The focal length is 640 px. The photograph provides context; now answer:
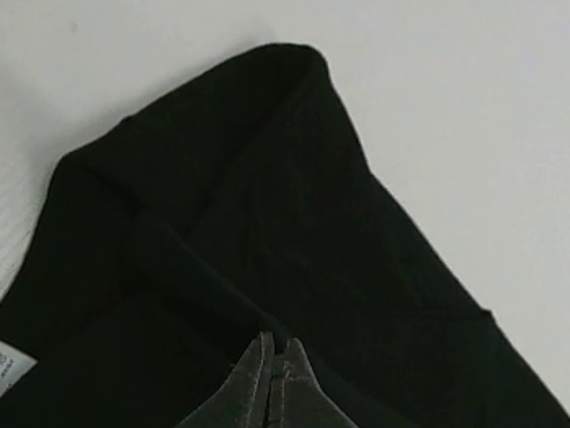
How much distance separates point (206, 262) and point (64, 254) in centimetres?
5.0

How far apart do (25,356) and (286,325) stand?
0.10 meters

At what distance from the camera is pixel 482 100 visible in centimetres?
33.8

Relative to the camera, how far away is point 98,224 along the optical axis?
0.730 ft

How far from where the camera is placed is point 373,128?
0.29m

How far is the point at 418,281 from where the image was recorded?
0.30m

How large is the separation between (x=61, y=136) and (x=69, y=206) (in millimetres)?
24

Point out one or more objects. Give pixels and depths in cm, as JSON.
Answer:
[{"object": "black tee", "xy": [317, 234], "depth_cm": 26.5}]

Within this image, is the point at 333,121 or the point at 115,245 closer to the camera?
the point at 115,245

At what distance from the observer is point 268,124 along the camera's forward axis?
25.7 centimetres

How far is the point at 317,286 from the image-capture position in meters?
0.27

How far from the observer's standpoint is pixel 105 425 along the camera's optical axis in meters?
0.21

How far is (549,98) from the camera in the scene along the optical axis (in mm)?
371

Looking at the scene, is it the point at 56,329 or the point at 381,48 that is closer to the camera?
the point at 56,329

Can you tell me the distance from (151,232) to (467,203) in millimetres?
170

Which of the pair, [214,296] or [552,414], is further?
[552,414]

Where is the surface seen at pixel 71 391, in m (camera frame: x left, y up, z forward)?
(0.070, -0.058, 0.208)

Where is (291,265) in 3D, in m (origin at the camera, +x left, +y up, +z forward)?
(-0.003, -0.021, 0.257)
